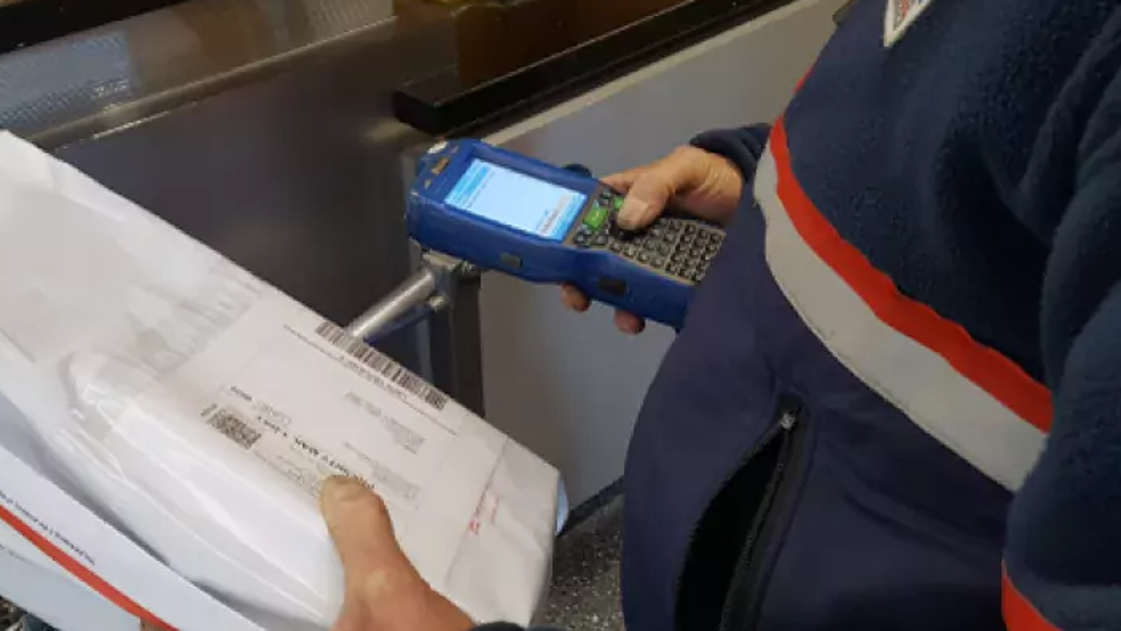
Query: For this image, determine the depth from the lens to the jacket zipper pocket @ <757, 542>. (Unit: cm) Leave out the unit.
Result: 71.1
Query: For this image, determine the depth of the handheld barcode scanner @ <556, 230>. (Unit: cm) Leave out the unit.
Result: 98.2
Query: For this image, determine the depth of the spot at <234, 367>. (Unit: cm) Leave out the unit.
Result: 77.8
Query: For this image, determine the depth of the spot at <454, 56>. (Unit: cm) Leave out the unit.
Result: 131.9
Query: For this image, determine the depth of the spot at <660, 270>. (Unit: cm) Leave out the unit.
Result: 93.2
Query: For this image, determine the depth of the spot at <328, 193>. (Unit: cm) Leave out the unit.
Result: 130.0
